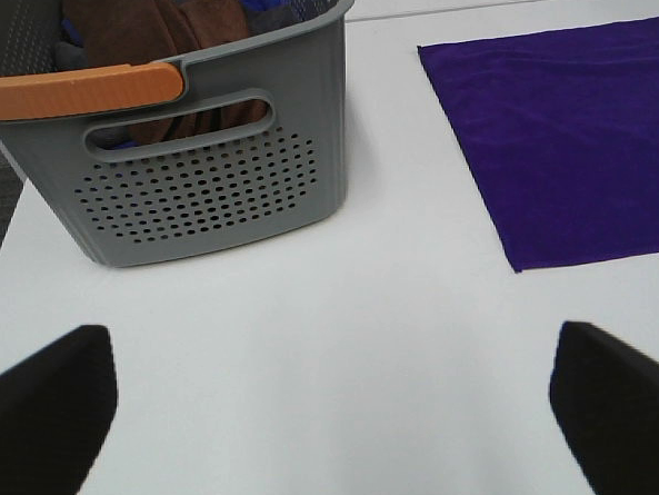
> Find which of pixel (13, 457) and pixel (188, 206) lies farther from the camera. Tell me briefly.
Given pixel (13, 457) and pixel (188, 206), the farther one from the lens is pixel (188, 206).
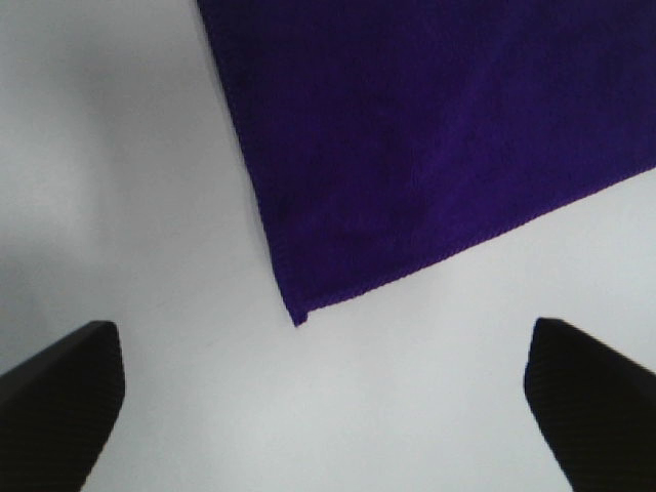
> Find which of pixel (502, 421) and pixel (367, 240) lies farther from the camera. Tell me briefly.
Given pixel (502, 421) and pixel (367, 240), the farther one from the lens is pixel (502, 421).
